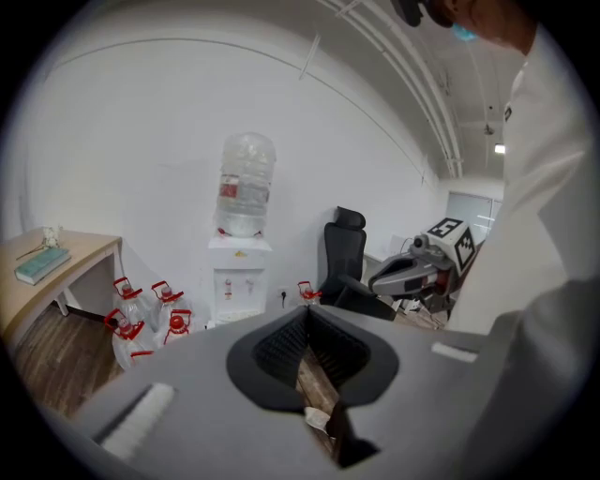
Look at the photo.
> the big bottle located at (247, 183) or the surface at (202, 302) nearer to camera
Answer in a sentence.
In the comparison between the big bottle located at (247, 183) and the surface at (202, 302), the closer to the camera is the big bottle located at (247, 183).
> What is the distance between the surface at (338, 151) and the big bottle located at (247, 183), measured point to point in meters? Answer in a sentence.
The estimated distance from the big bottle located at (247, 183) to the surface at (338, 151) is 0.883 metres.
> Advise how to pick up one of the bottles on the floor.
Lift it by its red handle, keeping it upright.
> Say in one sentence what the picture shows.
It shows a gripper's-eye view of an office-like room with a water dispenser, bottles on the floor, a desk, a black chair and a person in white.
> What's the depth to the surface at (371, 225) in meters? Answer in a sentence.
The distance between the lens and the surface at (371, 225) is 1.457 metres.
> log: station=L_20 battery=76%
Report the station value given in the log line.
L_20
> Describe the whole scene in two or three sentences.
A white room with a water dispenser against the wall is seen through a fisheye lens, with a gripper's dark jaws in the foreground. Clear bottles with red caps and handles stand on the floor beside a wooden desk, and a black office chair is on the other side of the dispenser. At the right, a person in white is close to the camera, near another device with black-and-white square markers.
